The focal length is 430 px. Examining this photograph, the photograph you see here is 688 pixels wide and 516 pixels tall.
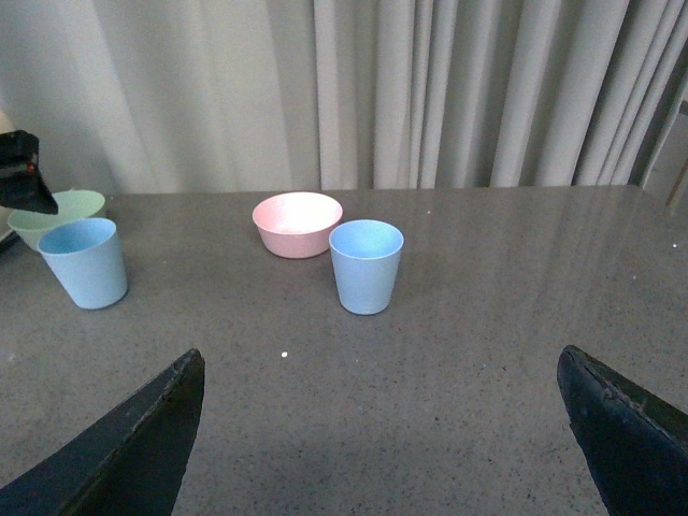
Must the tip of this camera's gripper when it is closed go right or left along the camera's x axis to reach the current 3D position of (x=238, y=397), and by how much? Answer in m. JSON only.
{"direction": "left", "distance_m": 0.101}

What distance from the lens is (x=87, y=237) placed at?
0.477 metres

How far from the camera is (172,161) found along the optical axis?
72.1cm

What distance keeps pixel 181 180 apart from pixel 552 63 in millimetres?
624

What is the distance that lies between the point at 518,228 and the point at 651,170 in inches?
11.67

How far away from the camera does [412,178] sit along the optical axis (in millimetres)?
736

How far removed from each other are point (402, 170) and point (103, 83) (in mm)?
477

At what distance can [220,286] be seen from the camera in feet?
1.681

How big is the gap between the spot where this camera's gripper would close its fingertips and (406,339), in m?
0.342

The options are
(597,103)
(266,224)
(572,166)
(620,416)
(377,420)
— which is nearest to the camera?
(620,416)

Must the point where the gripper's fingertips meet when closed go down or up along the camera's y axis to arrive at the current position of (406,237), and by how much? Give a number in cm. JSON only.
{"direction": "up", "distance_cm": 5.9}

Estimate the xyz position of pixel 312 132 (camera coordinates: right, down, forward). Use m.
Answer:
(-0.052, -0.212, 0.695)

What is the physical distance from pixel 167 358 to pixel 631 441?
0.407 meters

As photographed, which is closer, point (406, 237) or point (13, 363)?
point (13, 363)

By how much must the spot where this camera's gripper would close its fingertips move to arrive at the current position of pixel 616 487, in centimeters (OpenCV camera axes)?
(4.5, 2.1, -1.9)

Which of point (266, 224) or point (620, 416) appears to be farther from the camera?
point (266, 224)

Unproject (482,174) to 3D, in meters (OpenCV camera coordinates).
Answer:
(0.247, -0.159, 0.767)

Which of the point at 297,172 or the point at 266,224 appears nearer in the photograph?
the point at 266,224

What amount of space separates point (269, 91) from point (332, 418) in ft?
1.647

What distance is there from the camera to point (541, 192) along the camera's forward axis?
738 millimetres

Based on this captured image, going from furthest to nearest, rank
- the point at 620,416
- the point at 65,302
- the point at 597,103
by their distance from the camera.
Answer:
the point at 597,103
the point at 65,302
the point at 620,416

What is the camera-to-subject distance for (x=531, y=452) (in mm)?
328

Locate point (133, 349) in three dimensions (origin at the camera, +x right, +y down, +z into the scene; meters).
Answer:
(-0.209, 0.086, 0.422)

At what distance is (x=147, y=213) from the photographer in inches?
26.74

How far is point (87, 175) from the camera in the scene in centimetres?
73.2

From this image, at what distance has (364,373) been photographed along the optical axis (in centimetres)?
39.5

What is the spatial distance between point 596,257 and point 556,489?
359mm
